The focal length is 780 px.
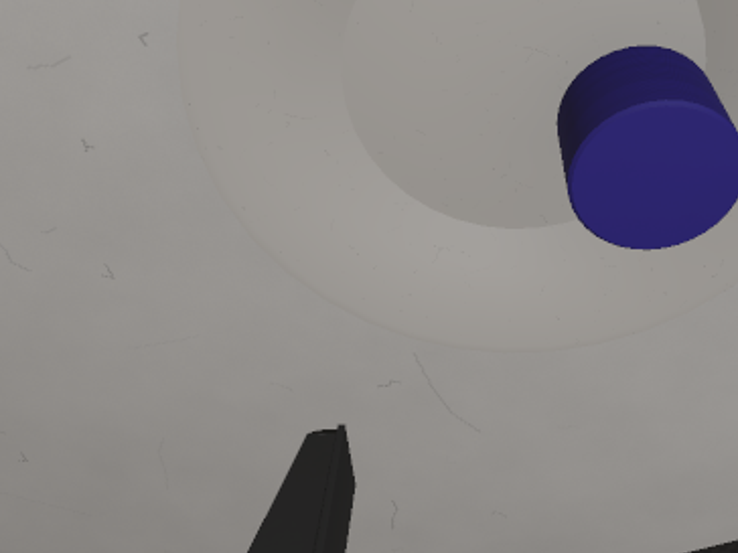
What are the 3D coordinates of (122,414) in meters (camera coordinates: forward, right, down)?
(0.308, -0.090, 0.050)

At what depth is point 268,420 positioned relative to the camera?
0.302 m

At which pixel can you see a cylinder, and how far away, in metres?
[647, 148], 0.168 metres

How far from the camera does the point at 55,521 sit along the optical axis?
0.358m

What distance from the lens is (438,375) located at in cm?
27.8

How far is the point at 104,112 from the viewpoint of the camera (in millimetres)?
224

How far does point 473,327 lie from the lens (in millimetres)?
238

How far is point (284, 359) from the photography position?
0.920ft

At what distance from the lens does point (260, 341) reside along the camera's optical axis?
276 millimetres

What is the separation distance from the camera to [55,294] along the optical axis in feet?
0.889
